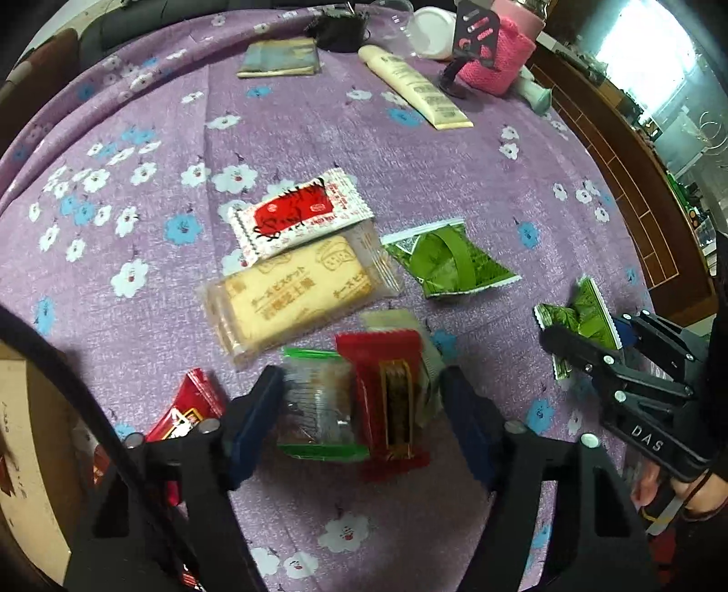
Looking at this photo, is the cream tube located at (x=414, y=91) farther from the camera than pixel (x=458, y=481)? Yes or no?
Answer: yes
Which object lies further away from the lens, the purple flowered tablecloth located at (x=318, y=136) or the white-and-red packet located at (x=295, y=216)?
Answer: the purple flowered tablecloth
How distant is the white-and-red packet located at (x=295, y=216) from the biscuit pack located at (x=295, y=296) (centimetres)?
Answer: approximately 4.2 centimeters
